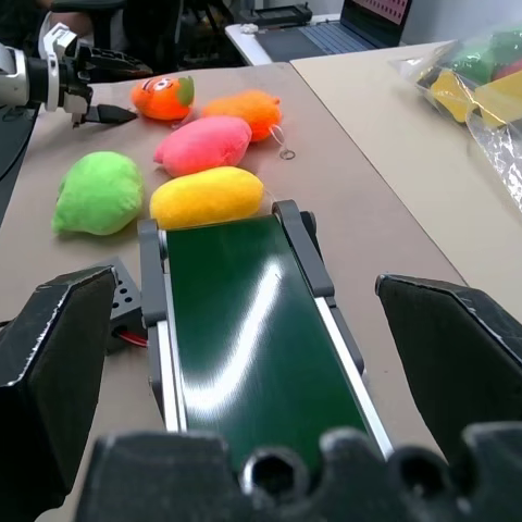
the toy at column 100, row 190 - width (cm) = 7.9
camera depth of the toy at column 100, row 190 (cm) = 37.3
